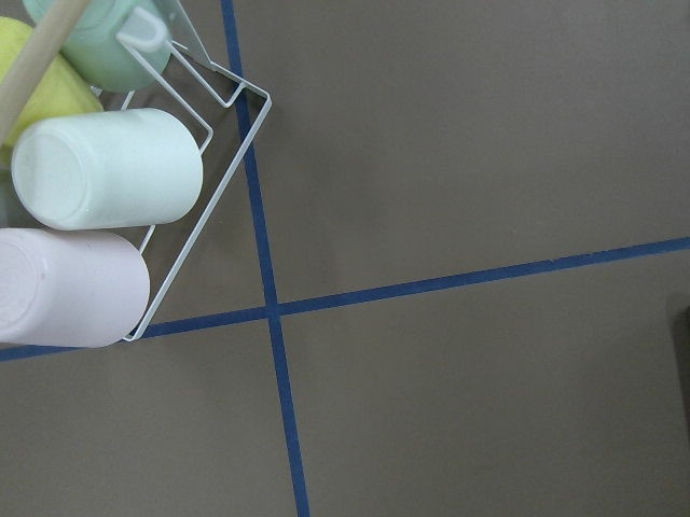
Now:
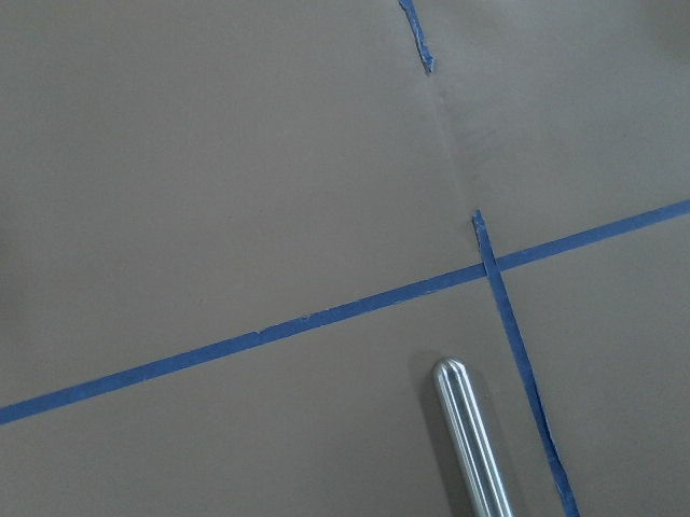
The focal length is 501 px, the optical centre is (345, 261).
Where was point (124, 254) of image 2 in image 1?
[456, 188]
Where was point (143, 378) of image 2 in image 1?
[464, 283]
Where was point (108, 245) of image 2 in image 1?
[445, 179]
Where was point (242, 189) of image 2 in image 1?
[549, 146]
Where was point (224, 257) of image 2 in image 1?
[531, 199]
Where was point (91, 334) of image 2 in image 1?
[428, 245]
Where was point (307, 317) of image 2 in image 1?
[591, 254]
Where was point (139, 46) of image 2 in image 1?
[479, 23]
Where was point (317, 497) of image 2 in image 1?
[585, 392]
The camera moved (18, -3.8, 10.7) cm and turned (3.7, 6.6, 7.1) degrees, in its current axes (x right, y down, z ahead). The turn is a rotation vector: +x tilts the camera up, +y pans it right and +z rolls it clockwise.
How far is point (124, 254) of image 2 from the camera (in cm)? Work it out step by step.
Same point in image 1: (456, 188)
Lens distortion: small
With the camera's turn undone = (456, 188) rotated by (-3.7, -6.6, -7.1) degrees = (389, 212)
Shift in x = 389 − 124 = 265 px
Pixels from centre = 389 − 345 = 44 px
Depth = (focal length × move right − pixels from centre × move ahead) ÷ shift = (501 × 18 − 44 × 10.7) ÷ 265 = (9018 − 470.8) ÷ 265 = 8547.2 ÷ 265 = 32.3 cm
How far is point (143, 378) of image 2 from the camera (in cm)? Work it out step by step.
Same point in image 1: (464, 283)
Lens distortion: small
With the camera's turn undone = (464, 283) rotated by (-3.7, -6.6, -7.1) degrees = (409, 304)
Shift in x = 409 − 143 = 266 px
Pixels from centre = 409 − 345 = 64 px
Depth = (focal length × move right − pixels from centre × move ahead) ÷ shift = (501 × 18 − 64 × 10.7) ÷ 266 = (9018 − 684.8) ÷ 266 = 8333.2 ÷ 266 = 31.3 cm
